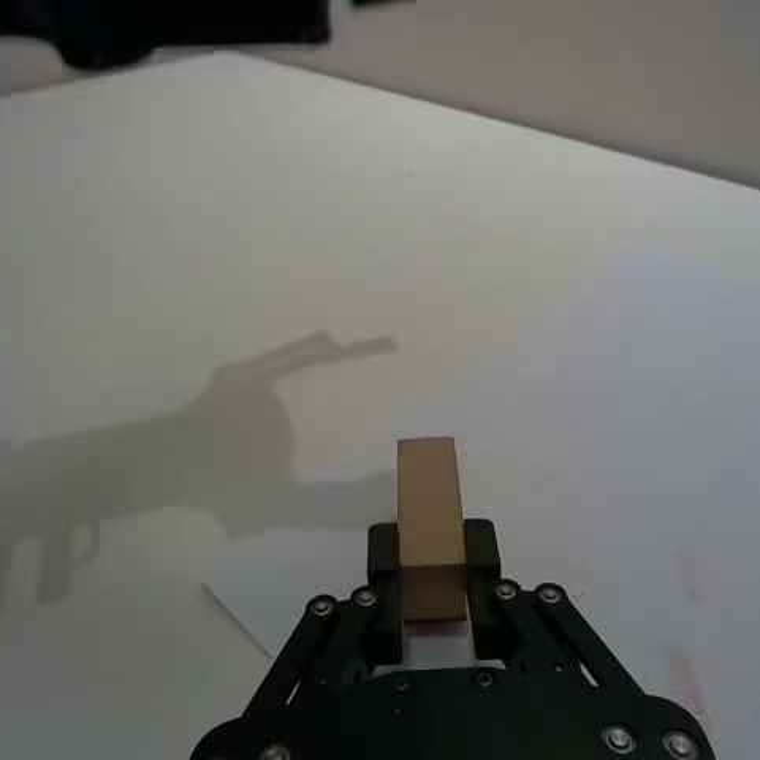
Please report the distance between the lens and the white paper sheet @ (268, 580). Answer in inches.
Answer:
Around 7.8 in.
